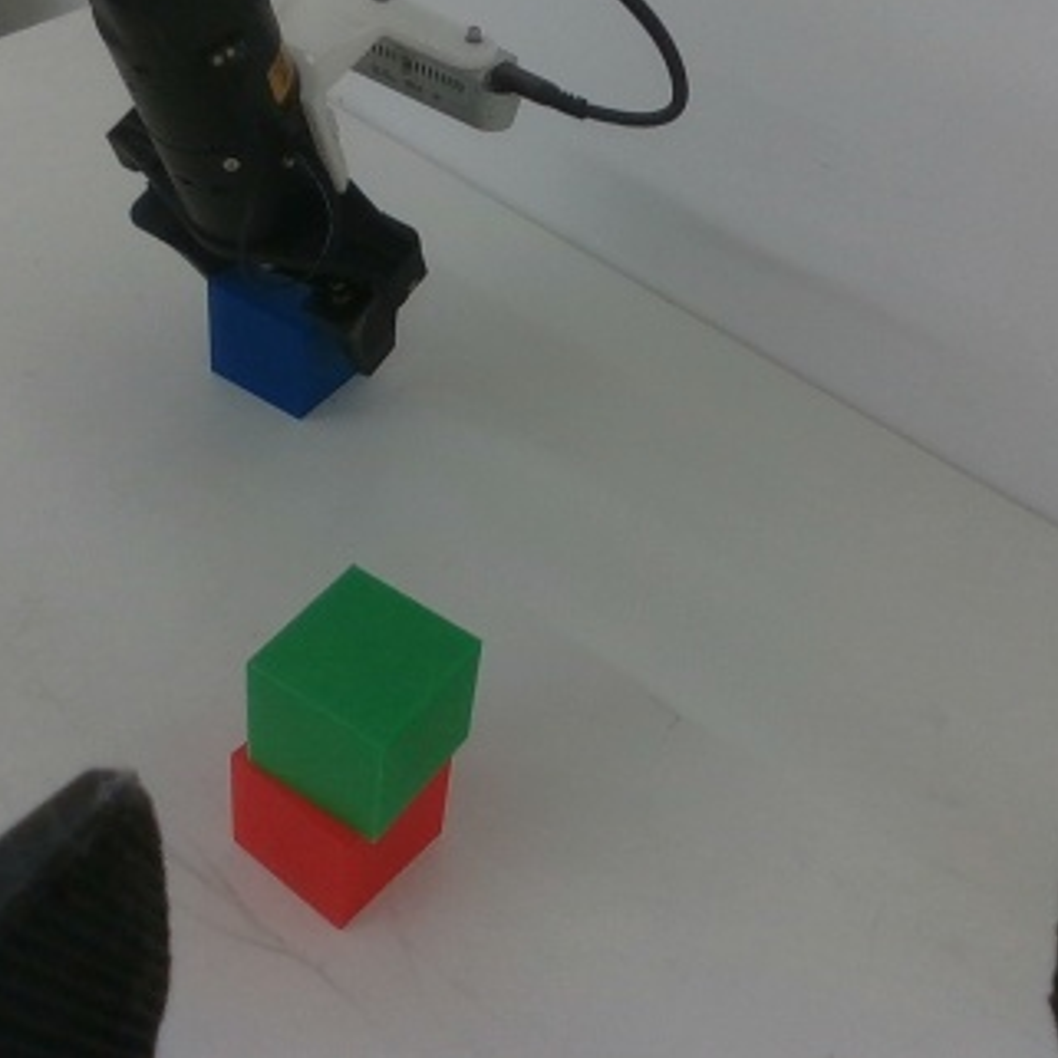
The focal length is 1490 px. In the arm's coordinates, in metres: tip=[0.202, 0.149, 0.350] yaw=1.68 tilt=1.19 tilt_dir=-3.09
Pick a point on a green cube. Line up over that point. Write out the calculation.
Green cube: pixel (364, 690)
Going straight down, the gripper lands: below the picture
Offset right in the picture: about -0.026 m
Offset up in the picture: about 0.206 m
Picture right, in the arm's axes = (cos(yaw), sin(yaw)) = (cos(1.68), sin(1.68)) = (-0.109, 0.994)
Picture up, in the arm's axes = (-sin(yaw), cos(yaw)) = (-0.994, -0.109)
Move = offset right * picture right + offset up * picture up = -0.026 * (-0.109, 0.994) + 0.206 * (-0.994, -0.109) = (-0.202, -0.048) m
New position = tip + move = (0.202, 0.149) + (-0.202, -0.048) = (0.000, 0.101) m
Distance to move = sqrt((-0.202)^2 + (-0.048)^2) = 0.208 m
Lined up to begin with (within 0.02 m)? 0.208 >= 0.02, so no
